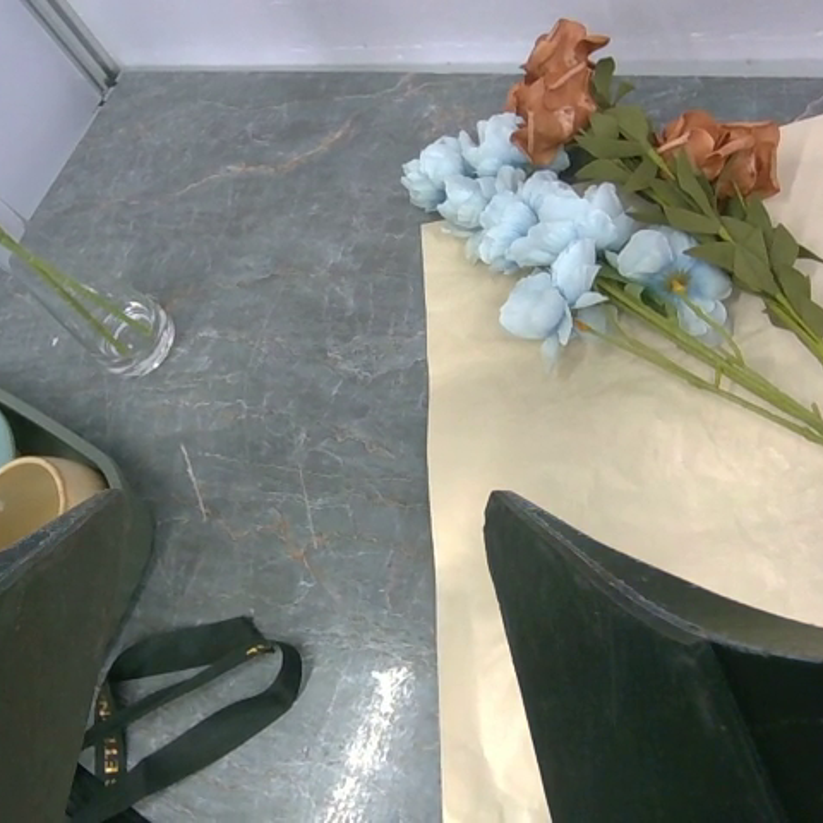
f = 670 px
1. When listing objects in order starting from the image's right edge, does the vase come before or after the gripper?
After
2. After rotating the frame by 180°, which direction from the vase, right or left, would you look to find the light blue bloom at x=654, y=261?
Left
3. Would a depth camera at this viewpoint give the vase a greater depth reading than the light blue bloom?
Yes
